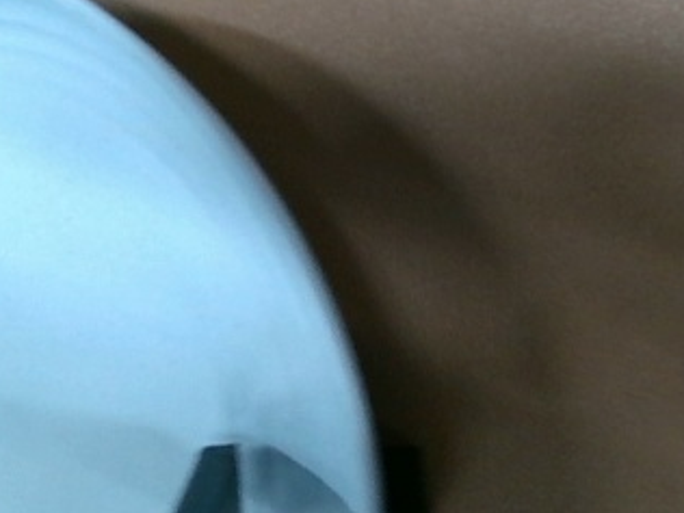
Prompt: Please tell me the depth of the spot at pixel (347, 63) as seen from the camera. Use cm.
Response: 15 centimeters

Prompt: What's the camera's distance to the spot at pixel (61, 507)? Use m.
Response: 0.19 meters

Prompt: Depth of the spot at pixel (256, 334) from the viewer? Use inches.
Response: 6 inches

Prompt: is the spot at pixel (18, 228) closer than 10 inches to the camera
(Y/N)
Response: Y

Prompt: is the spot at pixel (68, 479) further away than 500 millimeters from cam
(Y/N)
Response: N

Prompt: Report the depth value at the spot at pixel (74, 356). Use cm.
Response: 18 centimeters

